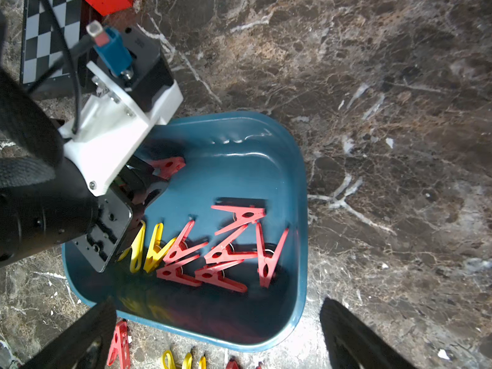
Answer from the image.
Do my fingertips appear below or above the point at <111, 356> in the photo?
above

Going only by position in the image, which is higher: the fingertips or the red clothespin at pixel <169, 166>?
the red clothespin at pixel <169, 166>

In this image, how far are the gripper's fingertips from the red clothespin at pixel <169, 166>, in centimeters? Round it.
~17cm

